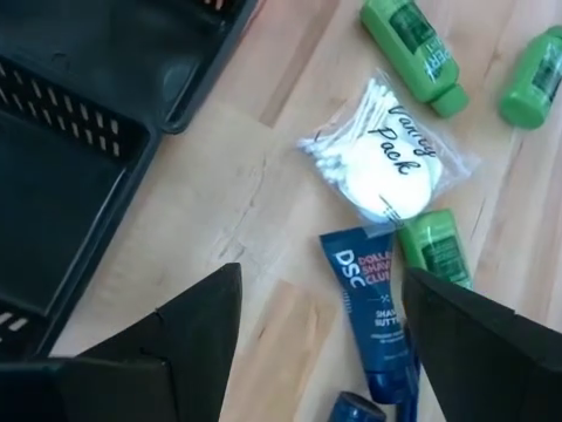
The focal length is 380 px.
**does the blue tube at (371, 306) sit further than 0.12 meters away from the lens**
Yes.

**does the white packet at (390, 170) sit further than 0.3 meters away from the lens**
No.

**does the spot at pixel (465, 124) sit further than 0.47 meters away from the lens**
No.

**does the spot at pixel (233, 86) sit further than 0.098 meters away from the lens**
Yes.

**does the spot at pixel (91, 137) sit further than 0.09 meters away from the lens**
Yes.

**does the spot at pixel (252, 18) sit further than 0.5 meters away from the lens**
No.

